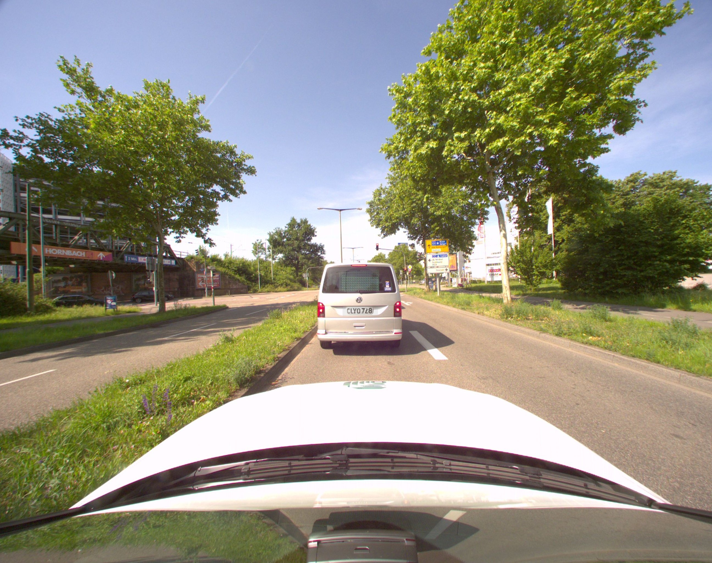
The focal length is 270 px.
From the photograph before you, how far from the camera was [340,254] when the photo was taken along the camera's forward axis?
1249 inches

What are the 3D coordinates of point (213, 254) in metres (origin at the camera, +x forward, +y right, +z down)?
(50.44, -27.89, -4.71)

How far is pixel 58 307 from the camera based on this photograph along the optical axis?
19689 mm

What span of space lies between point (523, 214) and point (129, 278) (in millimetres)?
51173

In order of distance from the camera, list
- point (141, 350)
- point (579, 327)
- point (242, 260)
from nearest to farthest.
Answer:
point (579, 327) → point (141, 350) → point (242, 260)

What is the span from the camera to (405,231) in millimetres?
30327

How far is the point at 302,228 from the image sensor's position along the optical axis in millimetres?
78870

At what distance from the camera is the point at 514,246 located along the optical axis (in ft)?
78.4

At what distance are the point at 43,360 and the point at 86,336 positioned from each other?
125 inches

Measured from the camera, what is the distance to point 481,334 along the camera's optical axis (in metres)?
7.48

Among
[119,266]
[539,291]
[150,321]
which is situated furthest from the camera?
[119,266]

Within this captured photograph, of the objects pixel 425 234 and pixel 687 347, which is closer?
pixel 687 347

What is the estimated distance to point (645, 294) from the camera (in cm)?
1253

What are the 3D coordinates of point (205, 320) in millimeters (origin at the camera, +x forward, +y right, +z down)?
(13548, -7899, 2014)

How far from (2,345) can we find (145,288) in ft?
136

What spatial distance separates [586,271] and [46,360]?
2434 centimetres

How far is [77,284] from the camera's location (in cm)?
3714

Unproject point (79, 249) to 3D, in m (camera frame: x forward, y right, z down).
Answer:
(29.67, -31.31, -3.36)

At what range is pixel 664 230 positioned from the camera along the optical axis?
12.7m

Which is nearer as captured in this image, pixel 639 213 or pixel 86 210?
pixel 639 213

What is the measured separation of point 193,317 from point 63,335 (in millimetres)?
5848

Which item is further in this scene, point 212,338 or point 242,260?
point 242,260

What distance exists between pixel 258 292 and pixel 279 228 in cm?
3266
